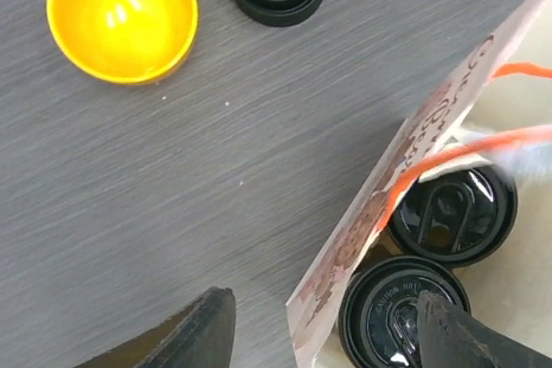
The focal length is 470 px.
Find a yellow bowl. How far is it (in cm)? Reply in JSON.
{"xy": [122, 11], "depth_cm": 38.8}
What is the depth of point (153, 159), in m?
0.415
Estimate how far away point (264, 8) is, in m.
0.399
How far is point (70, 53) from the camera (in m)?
0.353
